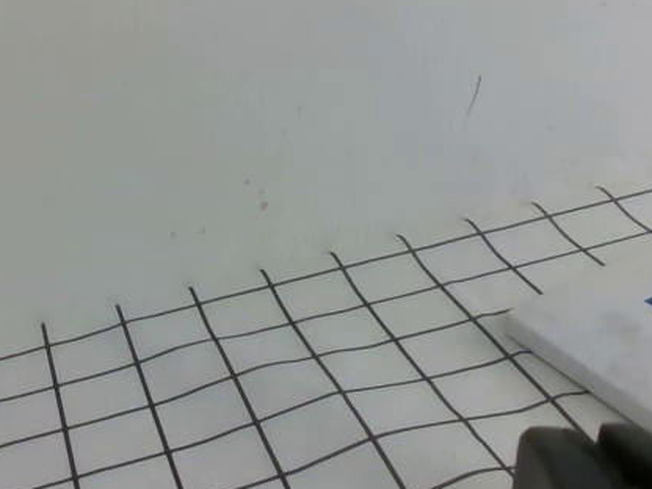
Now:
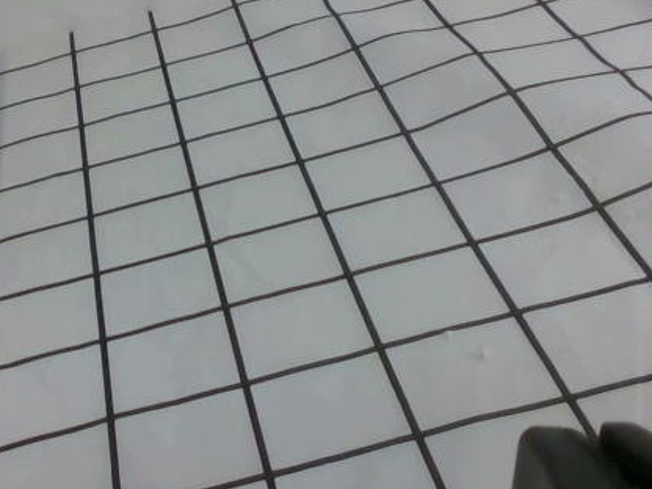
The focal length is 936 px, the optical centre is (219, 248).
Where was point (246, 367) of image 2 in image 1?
out of view
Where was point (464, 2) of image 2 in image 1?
[328, 332]
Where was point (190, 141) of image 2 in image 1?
[81, 477]
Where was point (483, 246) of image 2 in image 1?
out of view
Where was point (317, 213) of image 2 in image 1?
out of view
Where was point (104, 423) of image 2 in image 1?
out of view
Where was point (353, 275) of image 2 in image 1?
out of view
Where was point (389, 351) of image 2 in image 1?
out of view
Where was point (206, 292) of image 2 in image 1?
out of view
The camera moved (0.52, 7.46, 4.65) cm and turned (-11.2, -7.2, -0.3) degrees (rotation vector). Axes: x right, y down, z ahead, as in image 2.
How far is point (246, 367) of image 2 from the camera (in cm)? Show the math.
Match in image 1: out of view, so can't triangulate
Depth: about 34.2 cm
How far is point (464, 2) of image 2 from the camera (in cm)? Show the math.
Match in image 1: (328, 332)
Lens distortion: small
Without the rotation = (328, 332) rotated by (11.2, 7.2, 0.3) degrees = (450, 149)
Shift in y = 149 - 2 = 147 px
Pixels from centre = 149 - 248 = -99 px
Depth = (focal length * move down - pixels from centre * move ahead) / shift = (936 * 7.46 - (-99) * 4.65) / 147 = (6982.56 - (-460.35)) / 147 = 7442.91 / 147 = 50.6 cm
